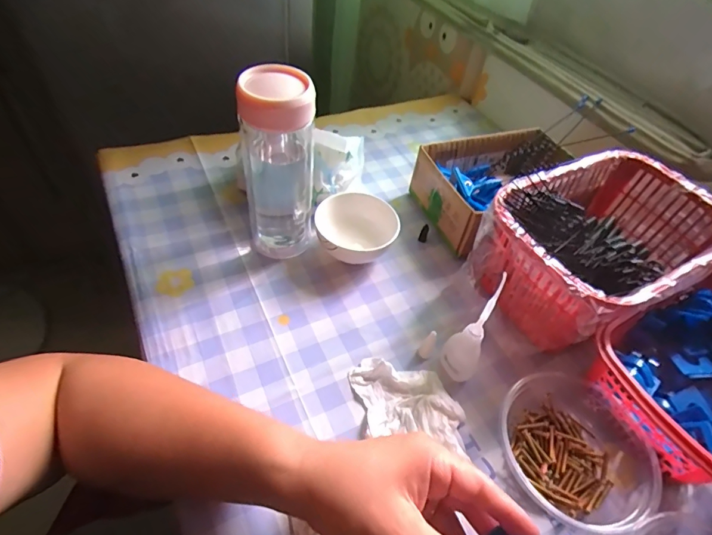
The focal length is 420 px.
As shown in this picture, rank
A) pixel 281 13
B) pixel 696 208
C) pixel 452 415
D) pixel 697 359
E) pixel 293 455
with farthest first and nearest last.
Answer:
pixel 281 13 > pixel 696 208 > pixel 697 359 > pixel 452 415 > pixel 293 455

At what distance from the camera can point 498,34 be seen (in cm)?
66.3

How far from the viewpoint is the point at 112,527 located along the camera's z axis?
19.84 inches

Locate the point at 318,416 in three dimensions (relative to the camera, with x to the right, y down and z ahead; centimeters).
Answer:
(-3.2, 12.6, 35.6)

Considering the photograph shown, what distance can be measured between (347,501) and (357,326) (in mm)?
201

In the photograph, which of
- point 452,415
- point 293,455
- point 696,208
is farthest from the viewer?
point 696,208

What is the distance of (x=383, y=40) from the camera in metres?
0.95

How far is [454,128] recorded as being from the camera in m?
0.68

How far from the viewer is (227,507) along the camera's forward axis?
0.30 m

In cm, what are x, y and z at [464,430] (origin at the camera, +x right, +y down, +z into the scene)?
(9.3, 13.9, 35.9)

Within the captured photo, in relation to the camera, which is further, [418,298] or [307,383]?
[418,298]

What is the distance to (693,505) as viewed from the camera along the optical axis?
0.34 metres

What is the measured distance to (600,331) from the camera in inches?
13.74

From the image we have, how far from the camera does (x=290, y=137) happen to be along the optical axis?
394mm

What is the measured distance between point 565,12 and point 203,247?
693 millimetres

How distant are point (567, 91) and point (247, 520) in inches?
24.74

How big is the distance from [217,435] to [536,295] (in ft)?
0.95

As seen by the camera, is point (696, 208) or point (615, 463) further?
point (696, 208)

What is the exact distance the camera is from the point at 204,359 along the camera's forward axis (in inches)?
14.79

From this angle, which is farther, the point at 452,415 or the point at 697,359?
the point at 697,359

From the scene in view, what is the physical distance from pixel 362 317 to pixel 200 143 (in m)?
0.36

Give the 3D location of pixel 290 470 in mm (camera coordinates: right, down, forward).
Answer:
(-37, 115, 240)

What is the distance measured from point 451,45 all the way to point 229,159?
449mm
